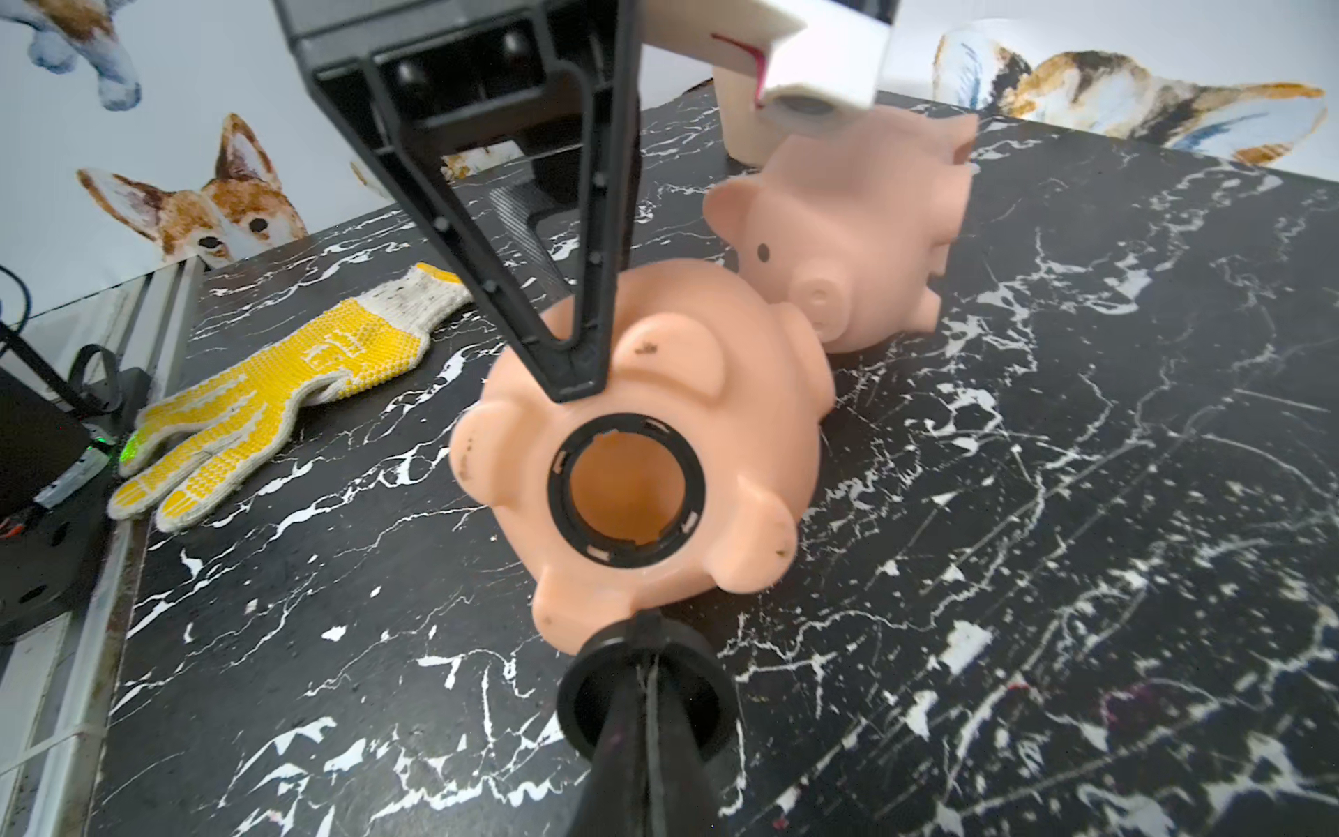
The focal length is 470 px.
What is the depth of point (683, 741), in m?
0.069
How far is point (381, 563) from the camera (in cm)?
21.3
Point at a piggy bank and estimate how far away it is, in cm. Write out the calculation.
Location: (844, 224)
Edges: (704, 213), (953, 239)
Apparent size = √((953 − 704)² + (239 − 213)²) = 250 px
Real size ≈ 11.1 cm
Distance from the camera = focal length × real size / apparent size = 470 × 11.1 / 250 = 20.9 cm
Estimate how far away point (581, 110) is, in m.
0.090
